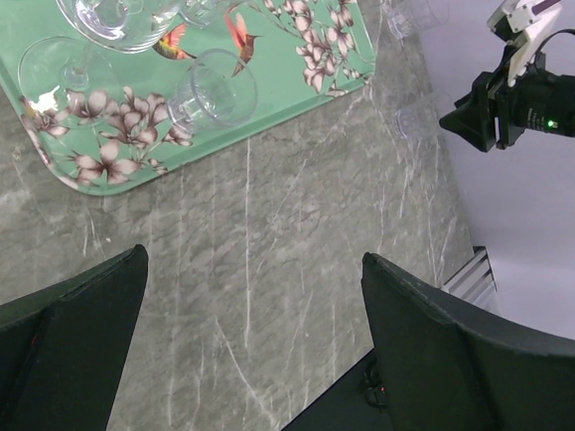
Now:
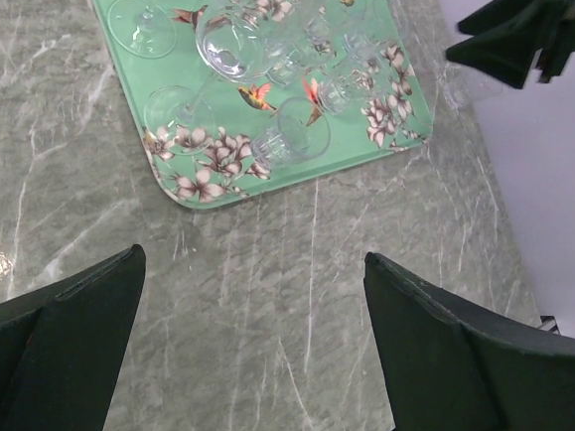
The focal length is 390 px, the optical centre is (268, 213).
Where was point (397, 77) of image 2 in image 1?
[337, 6]
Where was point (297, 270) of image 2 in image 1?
[231, 243]
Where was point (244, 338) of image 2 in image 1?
[177, 325]
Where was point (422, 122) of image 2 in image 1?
[364, 58]
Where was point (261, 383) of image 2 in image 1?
[199, 367]
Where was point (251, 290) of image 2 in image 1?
[181, 273]
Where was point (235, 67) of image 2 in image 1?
[119, 28]
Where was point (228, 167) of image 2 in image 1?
[141, 136]
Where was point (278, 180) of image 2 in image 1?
[203, 144]
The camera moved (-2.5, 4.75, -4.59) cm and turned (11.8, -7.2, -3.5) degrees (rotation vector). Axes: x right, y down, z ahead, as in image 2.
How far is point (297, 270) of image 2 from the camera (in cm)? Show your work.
Match in image 1: (231, 243)
Lens distortion: small
Corrected for the turn = (231, 243) rotated by (-11.8, 7.2, 3.5) degrees = (275, 325)
Shift in y = 325 - 270 = 55 px
Pixels from centre = 325 - 213 = 112 px
Depth = (focal length · move down - pixels from centre · move ahead) / shift = (390 · 4.75 - 112 · (-4.59)) / 55 = (1852.5 - (-514.08)) / 55 = 2366.58 / 55 = 43.0 cm
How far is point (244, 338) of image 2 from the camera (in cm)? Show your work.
Match in image 1: (177, 325)
Lens distortion: small
Corrected for the turn = (177, 325) rotated by (-11.8, 7.2, 3.5) degrees = (213, 410)
Shift in y = 410 - 338 = 72 px
Pixels from centre = 410 - 213 = 197 px
Depth = (focal length · move down - pixels from centre · move ahead) / shift = (390 · 4.75 - 197 · (-4.59)) / 72 = (1852.5 - (-904.23)) / 72 = 2756.73 / 72 = 38.3 cm
